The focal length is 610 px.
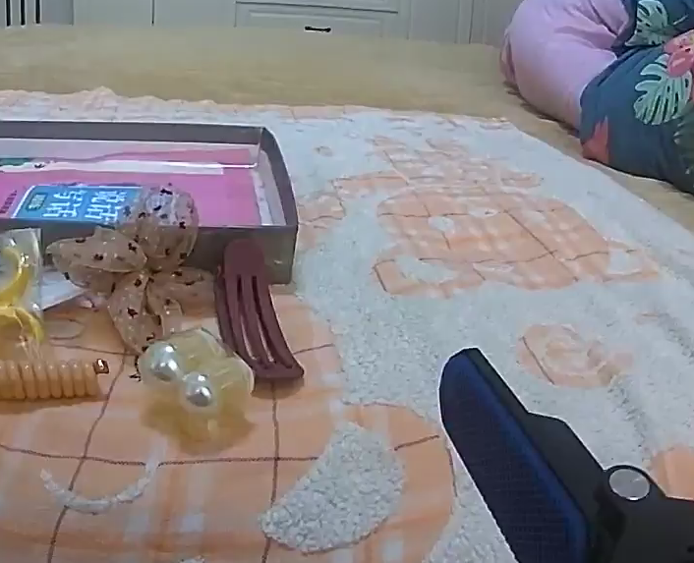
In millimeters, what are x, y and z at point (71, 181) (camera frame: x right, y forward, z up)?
(-233, 470, 83)

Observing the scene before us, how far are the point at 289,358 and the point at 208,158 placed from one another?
0.305m

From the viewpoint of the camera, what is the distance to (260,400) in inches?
10.42

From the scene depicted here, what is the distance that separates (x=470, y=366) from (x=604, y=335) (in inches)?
10.69

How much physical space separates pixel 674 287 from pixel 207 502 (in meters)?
0.366

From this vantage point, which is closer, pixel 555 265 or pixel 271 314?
pixel 271 314

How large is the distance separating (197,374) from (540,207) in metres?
0.394

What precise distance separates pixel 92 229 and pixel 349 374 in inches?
6.69

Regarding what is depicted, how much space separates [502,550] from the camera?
21.3 cm

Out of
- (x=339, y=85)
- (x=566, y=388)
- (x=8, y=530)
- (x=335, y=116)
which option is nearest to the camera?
(x=8, y=530)

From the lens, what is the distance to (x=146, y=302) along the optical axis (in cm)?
30.4

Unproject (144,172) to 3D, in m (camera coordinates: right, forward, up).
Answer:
(-0.178, 0.505, 0.095)

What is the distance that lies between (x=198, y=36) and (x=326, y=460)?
144.8cm

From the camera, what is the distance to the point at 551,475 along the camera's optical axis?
8.2 centimetres

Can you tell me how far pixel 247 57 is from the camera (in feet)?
3.912

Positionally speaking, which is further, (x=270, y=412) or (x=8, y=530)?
(x=270, y=412)

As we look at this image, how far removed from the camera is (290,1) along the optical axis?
8.578ft

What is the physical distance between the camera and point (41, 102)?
679mm

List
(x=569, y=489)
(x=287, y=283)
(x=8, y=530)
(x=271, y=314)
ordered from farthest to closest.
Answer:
1. (x=287, y=283)
2. (x=271, y=314)
3. (x=8, y=530)
4. (x=569, y=489)

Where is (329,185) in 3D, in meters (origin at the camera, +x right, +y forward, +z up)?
(-0.014, 0.521, 0.083)

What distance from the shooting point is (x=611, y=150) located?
71.0 cm

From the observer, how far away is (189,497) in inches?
8.28
